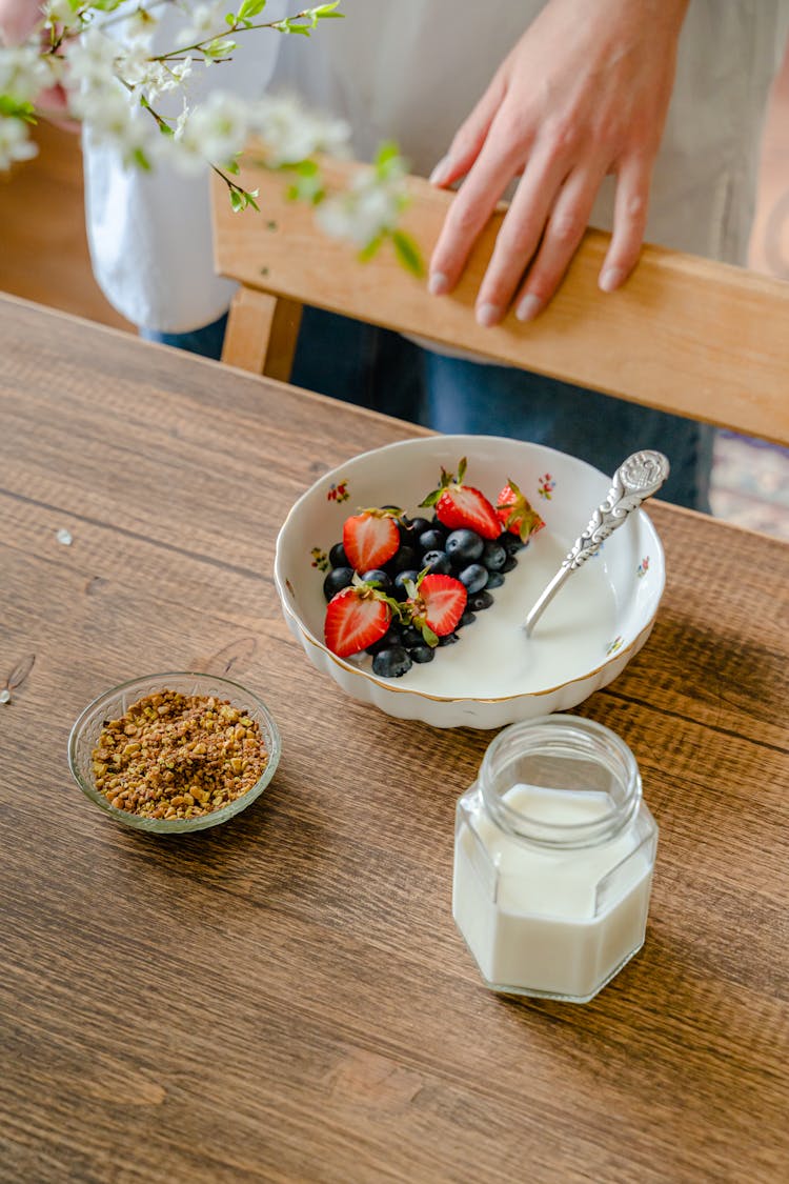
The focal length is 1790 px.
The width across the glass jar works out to 7.5 centimetres.
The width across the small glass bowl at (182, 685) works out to 9.0 centimetres.
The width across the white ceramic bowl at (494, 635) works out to 17.5 centimetres.
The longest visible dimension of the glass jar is 10.7 centimetres.
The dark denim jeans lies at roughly 114.1 centimetres from the camera.
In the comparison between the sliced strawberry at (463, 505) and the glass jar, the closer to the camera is the glass jar.
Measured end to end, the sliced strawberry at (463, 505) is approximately 3.6 centimetres.
